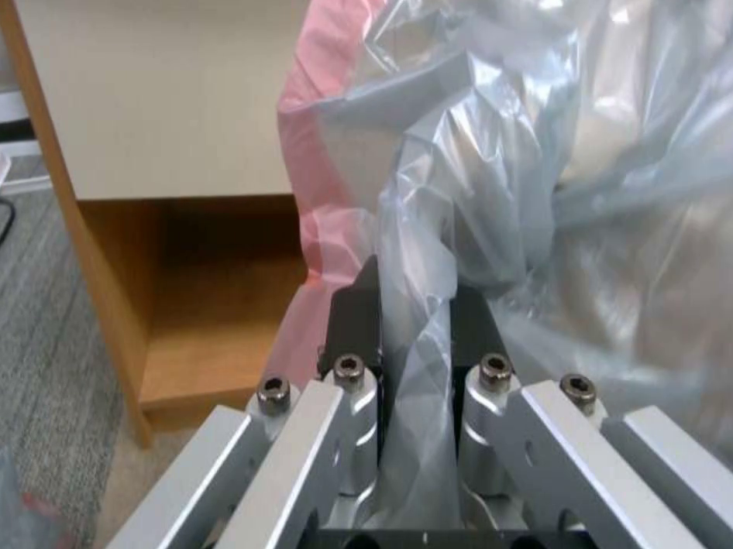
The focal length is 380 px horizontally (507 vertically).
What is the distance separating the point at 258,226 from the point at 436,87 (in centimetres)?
60.0

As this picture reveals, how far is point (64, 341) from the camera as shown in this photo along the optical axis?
552 millimetres

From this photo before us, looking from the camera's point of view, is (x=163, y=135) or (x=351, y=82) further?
(x=163, y=135)

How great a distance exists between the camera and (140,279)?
460mm

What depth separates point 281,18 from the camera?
0.887 feet

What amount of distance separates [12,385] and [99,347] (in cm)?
9.9

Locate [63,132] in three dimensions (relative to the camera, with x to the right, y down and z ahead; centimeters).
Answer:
(-22.0, -7.7, 27.4)

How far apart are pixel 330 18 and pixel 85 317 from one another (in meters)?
0.630

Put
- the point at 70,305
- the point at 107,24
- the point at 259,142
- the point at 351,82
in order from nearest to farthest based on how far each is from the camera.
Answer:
1. the point at 351,82
2. the point at 107,24
3. the point at 259,142
4. the point at 70,305

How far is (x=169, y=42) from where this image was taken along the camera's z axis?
0.857 feet

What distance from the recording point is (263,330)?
52.7 cm

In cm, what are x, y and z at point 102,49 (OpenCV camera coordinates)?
(-17.8, -11.4, 25.4)

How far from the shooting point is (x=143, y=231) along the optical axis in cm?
48.8

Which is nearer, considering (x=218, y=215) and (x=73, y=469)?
(x=73, y=469)

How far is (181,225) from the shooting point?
638 millimetres

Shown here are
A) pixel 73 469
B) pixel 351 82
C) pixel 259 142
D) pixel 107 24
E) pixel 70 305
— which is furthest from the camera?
pixel 70 305

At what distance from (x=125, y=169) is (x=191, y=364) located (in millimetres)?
233

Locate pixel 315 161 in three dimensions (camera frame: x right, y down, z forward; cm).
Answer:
(-1.8, -2.9, 13.2)

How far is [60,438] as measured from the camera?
0.469 m

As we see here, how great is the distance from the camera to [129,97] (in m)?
0.273

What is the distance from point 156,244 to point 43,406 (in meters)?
0.207

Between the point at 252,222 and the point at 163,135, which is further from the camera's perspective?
the point at 252,222

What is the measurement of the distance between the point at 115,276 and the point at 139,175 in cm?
12.0
